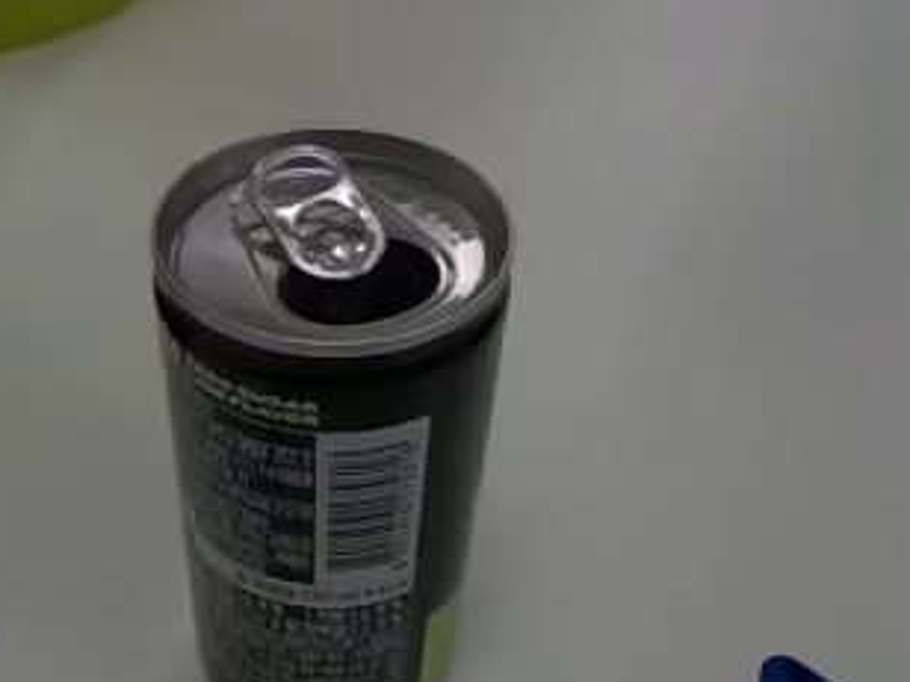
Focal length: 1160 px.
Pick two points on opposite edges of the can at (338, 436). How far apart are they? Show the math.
True size ~ 4.8 cm
Edges: (172, 436), (486, 436)
Apparent size = 486 - 172 = 314 px
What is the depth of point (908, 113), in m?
0.390
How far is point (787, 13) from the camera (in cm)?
44.2
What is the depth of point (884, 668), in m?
0.237
